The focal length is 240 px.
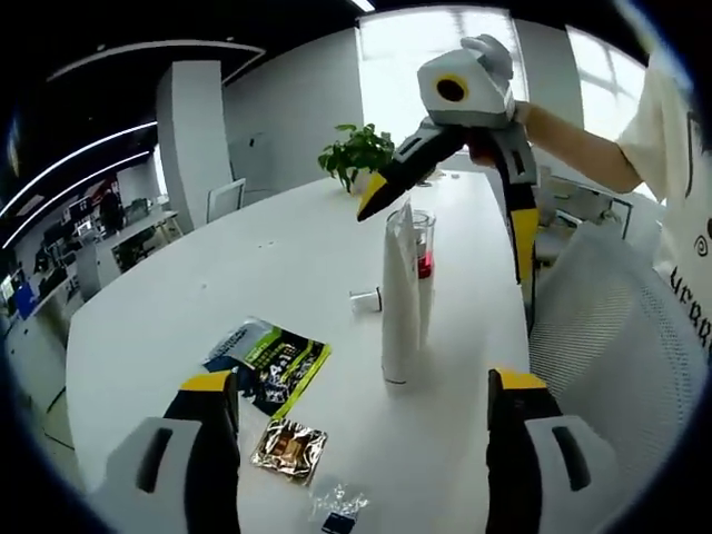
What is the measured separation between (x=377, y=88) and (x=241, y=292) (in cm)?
257.9

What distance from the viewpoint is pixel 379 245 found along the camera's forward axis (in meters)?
0.534

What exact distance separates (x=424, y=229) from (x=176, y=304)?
49.7 cm

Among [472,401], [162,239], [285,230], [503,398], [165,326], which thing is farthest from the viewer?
[162,239]

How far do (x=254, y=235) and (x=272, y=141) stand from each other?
8.781 ft

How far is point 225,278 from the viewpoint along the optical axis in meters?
0.459

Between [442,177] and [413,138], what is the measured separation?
1336 millimetres

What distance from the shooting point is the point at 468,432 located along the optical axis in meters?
0.165

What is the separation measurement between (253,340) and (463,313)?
301mm

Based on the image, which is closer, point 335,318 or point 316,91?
point 335,318

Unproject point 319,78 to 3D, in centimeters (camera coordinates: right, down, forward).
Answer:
(-48.9, -221.4, 209.3)

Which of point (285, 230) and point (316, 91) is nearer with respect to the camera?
point (285, 230)

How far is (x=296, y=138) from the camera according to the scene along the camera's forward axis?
256.0 centimetres

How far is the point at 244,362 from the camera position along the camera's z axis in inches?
10.17

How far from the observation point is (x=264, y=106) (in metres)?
2.462

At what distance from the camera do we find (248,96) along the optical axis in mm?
2444

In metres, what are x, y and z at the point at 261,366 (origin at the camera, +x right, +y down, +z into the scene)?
(-0.123, 0.124, 0.253)

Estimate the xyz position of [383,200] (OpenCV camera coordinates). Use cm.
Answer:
(2.1, -6.3, 22.2)

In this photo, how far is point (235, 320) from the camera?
335 millimetres

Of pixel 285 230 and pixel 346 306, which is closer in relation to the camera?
pixel 346 306

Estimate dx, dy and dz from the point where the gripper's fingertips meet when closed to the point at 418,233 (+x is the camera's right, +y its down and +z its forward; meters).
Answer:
(0.049, -0.077, 0.059)

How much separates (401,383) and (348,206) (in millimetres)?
743

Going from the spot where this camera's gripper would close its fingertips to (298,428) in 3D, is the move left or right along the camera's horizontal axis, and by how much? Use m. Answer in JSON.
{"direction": "left", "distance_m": 0.059}

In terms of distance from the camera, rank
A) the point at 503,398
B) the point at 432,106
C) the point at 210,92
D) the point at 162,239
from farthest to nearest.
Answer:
the point at 162,239 → the point at 210,92 → the point at 432,106 → the point at 503,398

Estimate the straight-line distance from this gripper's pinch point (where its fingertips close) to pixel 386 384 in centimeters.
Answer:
13.4

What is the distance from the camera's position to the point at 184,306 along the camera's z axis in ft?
1.228

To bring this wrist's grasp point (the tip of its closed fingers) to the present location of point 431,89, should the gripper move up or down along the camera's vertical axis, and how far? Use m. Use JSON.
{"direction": "up", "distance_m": 0.194}
